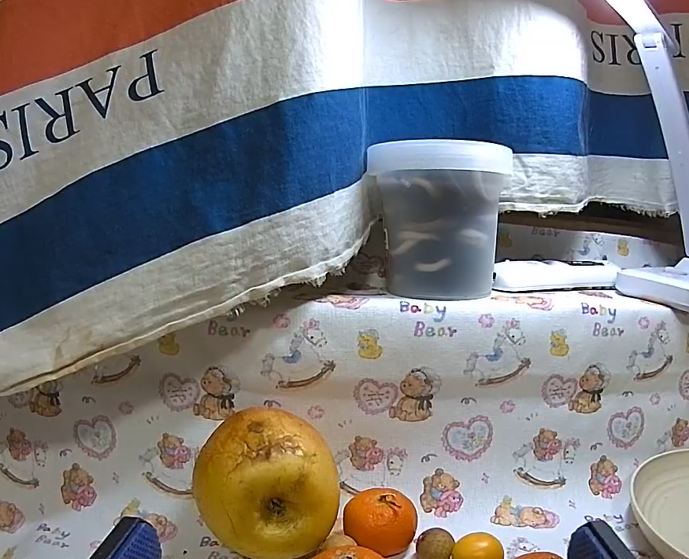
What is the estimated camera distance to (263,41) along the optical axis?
267 millimetres

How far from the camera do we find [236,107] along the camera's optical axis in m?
0.269

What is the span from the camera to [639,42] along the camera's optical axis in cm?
29.7

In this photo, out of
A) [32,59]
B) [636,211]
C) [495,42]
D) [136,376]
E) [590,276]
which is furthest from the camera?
[636,211]

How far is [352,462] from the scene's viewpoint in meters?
0.309

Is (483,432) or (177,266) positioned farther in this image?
(483,432)

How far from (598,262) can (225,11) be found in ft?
1.261

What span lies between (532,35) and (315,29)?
176 mm

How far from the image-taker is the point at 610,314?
0.314 meters

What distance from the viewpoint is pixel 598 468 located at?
0.310m

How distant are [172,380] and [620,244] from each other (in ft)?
1.387

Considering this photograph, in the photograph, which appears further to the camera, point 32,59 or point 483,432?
point 483,432

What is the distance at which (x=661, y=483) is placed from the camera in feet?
0.939

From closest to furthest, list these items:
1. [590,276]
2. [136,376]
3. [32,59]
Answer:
[32,59] → [136,376] → [590,276]

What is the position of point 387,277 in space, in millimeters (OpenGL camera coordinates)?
(31, 1, -350)

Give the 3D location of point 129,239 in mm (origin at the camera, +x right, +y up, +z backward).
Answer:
(-123, 28, -260)

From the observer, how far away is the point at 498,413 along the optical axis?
1.025 ft

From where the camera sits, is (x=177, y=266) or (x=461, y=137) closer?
(x=177, y=266)

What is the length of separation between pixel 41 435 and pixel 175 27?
0.964 ft

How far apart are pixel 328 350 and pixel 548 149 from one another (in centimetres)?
22.6

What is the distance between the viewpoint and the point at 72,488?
0.950ft

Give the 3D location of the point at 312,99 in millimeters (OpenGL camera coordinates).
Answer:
(-19, 109, -275)

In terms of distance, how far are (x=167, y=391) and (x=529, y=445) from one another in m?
0.257
